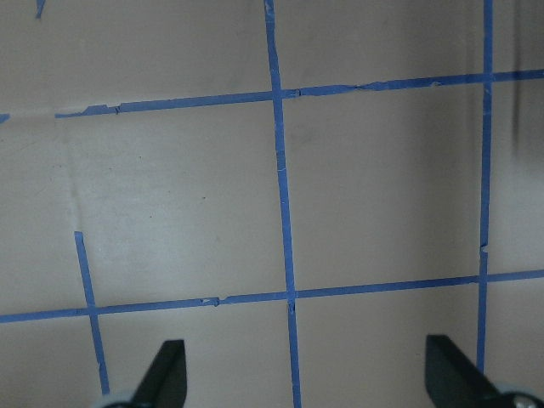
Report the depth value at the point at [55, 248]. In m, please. 0.47 metres.
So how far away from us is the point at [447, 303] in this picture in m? 0.49 metres.
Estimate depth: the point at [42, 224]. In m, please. 0.46 metres.
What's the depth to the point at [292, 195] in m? 0.46 metres.
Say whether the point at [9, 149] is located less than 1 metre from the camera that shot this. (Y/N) Y.
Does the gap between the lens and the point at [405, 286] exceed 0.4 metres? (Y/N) Y.
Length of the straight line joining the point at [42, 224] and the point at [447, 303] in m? 0.50 metres.
